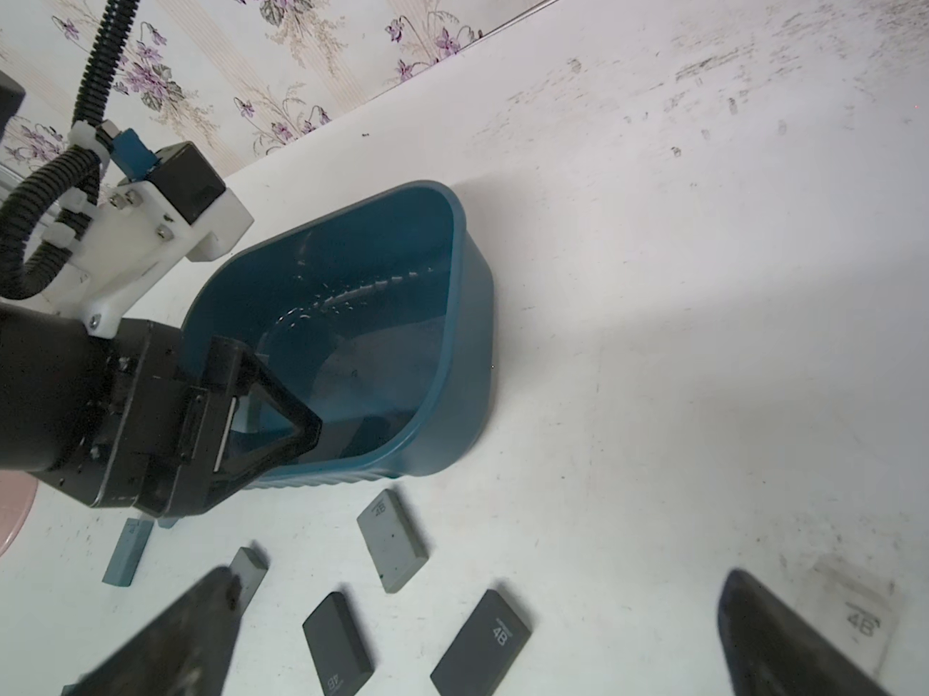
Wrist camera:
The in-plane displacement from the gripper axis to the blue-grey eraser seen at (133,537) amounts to 0.266m left and 0.221m down.
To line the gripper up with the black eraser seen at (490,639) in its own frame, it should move 0.008m right and 0.127m down.
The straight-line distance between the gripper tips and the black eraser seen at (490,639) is 0.146m.
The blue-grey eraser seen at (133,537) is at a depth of 0.376m.
